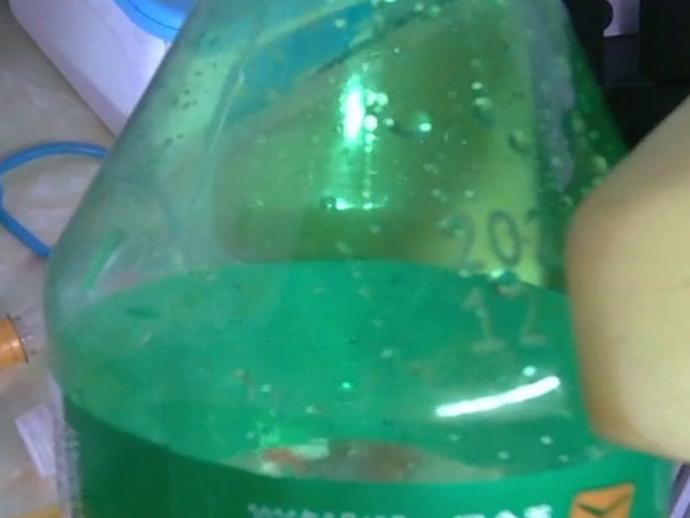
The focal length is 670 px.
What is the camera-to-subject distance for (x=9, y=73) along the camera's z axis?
526 millimetres

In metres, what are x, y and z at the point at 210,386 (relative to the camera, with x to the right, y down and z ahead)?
(-0.009, 0.009, 0.046)

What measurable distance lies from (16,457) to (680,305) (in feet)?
1.45

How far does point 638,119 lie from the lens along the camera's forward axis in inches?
4.87

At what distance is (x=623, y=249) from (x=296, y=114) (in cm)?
2.3

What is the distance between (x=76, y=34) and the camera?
1.564 ft

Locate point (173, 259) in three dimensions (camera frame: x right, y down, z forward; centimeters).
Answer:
(-1.3, 0.0, 5.0)

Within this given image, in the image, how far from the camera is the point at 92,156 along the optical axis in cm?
51.9

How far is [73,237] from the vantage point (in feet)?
0.19

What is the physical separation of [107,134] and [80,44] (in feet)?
0.25

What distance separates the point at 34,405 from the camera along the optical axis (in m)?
0.42

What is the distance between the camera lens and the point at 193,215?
50 millimetres

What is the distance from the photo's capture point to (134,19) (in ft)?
1.25

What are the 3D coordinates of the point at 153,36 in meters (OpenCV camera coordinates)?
(-0.115, -0.133, 0.397)

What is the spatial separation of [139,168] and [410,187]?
2.5 centimetres

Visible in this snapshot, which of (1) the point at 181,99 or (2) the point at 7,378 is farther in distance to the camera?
(2) the point at 7,378

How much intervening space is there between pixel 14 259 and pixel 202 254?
46.5 cm

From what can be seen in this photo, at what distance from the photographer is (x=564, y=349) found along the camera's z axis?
4.4cm

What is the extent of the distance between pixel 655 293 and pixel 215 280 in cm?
2.8

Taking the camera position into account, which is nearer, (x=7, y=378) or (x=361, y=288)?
(x=361, y=288)
